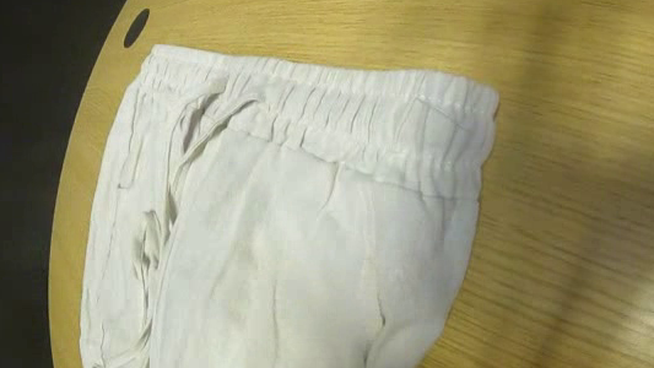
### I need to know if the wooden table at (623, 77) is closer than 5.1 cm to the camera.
no

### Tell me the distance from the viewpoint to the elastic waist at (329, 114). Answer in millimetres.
169 mm

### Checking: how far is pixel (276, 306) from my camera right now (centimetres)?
16.1 cm

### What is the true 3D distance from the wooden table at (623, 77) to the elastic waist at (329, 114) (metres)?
0.120 m

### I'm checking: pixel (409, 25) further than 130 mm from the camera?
yes

